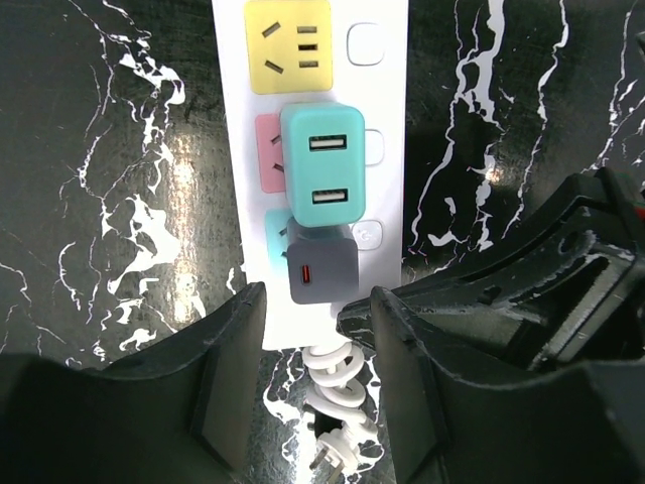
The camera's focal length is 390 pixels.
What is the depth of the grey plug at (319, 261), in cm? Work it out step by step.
Actual span ≈ 2.8 cm
Edges: (287, 261), (358, 261)
Span in pixels = 358 − 287 = 71 px
Distance = focal length × actual span ÷ span in pixels = 390 × 2.8 ÷ 71 = 15.4 cm
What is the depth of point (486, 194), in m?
0.223
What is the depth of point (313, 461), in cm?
27.1
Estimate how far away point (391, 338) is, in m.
0.106
